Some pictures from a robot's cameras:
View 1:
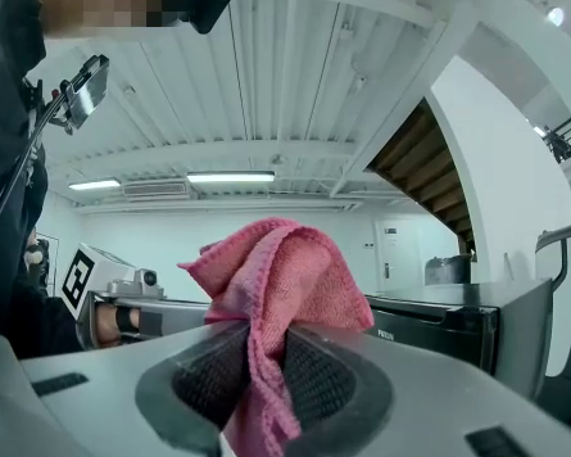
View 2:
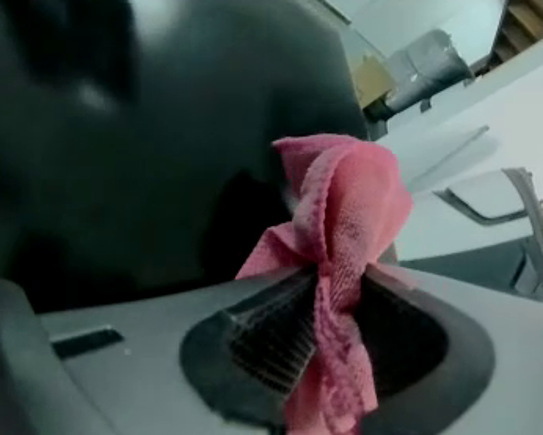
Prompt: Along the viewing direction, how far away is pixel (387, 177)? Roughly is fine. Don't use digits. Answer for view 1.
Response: two hundred sixty-six centimetres

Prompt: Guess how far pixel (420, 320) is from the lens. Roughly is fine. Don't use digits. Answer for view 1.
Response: thirty centimetres

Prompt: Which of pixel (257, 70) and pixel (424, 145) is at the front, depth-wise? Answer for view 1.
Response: pixel (257, 70)

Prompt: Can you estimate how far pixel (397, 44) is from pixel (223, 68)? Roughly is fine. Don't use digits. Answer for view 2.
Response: four hundred twenty-nine centimetres

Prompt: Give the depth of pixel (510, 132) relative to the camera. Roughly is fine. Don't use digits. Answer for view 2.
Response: seventy-six centimetres

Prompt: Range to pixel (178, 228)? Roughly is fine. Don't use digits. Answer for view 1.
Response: three hundred fifty-two centimetres

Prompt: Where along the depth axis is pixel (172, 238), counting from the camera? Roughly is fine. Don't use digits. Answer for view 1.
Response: three hundred forty-seven centimetres

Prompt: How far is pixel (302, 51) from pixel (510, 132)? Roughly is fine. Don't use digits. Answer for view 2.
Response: one hundred thirty centimetres

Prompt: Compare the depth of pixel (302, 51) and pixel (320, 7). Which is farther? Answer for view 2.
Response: pixel (320, 7)

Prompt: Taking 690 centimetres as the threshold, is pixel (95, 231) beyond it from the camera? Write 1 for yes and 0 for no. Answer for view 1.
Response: 0

